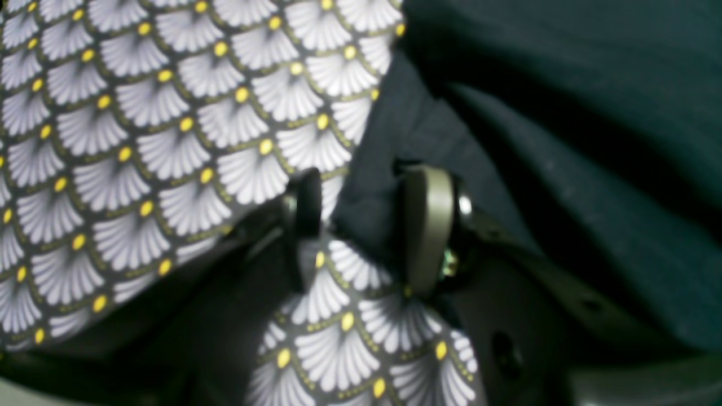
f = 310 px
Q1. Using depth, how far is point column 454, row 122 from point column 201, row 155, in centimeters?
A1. 11.4 centimeters.

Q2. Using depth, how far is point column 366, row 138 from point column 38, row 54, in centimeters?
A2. 16.3 centimeters.

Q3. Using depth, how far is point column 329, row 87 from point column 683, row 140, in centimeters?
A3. 14.7 centimeters.

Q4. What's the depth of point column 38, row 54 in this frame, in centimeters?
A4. 14.2 centimeters.

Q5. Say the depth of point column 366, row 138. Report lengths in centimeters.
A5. 13.6 centimeters.

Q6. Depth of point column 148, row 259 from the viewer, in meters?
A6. 0.123 meters.

